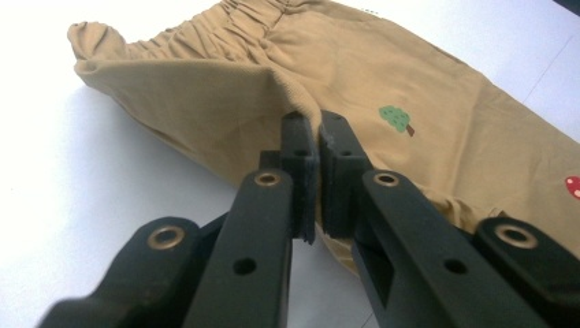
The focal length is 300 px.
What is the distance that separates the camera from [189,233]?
6.6 cm

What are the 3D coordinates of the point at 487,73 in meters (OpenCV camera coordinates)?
(0.191, -0.088, 0.285)

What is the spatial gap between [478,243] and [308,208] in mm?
45

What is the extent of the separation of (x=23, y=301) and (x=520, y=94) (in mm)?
391

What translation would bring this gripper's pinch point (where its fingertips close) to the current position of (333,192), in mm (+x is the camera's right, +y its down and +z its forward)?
(8, 13, -19)

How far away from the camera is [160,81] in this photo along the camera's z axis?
0.443ft

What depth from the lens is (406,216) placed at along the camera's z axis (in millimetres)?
65

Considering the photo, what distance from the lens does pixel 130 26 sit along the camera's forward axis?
22.5cm

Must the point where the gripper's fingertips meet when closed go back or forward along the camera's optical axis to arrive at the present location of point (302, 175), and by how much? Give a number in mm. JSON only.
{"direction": "back", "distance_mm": 20}

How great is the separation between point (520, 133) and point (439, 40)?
11.6 cm

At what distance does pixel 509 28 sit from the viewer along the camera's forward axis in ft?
1.10

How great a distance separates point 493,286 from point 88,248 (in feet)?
0.55

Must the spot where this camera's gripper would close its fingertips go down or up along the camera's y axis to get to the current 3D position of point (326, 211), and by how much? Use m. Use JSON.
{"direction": "down", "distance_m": 0.019}

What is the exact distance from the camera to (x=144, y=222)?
6.26 inches

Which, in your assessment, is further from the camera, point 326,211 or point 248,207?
point 326,211

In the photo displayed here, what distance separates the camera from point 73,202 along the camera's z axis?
0.513 ft

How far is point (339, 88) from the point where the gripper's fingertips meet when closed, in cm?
13.0

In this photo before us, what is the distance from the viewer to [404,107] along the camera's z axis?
0.766 feet

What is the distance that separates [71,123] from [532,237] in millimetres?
220

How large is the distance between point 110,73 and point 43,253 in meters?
0.09

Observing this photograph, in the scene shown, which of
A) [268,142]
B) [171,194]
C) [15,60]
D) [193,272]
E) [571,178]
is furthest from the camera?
[571,178]

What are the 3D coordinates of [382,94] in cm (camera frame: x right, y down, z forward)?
(7.3, -5.5, 23.6)

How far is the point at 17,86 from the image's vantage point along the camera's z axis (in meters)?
0.18

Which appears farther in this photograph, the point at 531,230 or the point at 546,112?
the point at 546,112

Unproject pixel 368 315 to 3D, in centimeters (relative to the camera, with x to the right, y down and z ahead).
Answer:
(4.2, 8.1, 15.9)

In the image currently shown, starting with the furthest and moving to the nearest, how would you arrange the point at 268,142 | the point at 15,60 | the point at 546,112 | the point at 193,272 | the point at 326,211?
1. the point at 546,112
2. the point at 15,60
3. the point at 268,142
4. the point at 326,211
5. the point at 193,272

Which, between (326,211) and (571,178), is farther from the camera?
(571,178)
